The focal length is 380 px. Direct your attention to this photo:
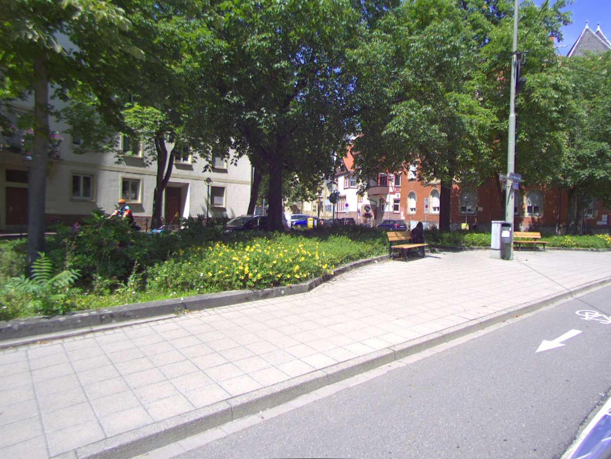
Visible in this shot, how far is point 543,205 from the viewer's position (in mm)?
37568

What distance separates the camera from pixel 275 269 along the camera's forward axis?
6.45 metres

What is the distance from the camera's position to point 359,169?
19.8 meters

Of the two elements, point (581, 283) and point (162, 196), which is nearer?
point (581, 283)

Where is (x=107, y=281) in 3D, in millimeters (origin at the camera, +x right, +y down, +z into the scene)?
(-2970, 751, 5760)

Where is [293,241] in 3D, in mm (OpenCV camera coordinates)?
(-273, 280, 9066)

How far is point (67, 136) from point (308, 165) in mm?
14946

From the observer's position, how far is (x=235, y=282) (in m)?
6.17

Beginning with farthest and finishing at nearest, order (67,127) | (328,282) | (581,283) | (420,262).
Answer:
(67,127) > (420,262) > (581,283) > (328,282)

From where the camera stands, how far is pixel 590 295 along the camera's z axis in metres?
7.75

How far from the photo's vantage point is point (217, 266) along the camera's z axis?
19.8 feet

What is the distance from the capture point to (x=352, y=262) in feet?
30.7

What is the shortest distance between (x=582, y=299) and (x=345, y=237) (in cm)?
587

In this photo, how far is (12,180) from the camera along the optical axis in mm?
22447

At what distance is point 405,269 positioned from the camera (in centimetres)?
936

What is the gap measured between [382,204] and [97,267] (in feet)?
184

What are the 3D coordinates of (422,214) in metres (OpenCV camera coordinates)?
(13.35, -1.69, 43.07)

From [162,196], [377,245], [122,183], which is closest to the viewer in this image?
[377,245]

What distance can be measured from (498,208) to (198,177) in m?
29.3

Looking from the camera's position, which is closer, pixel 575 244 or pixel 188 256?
pixel 188 256

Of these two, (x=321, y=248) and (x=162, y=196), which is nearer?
(x=321, y=248)

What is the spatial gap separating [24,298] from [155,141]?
63.8ft

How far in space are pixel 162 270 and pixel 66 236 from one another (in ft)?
4.54
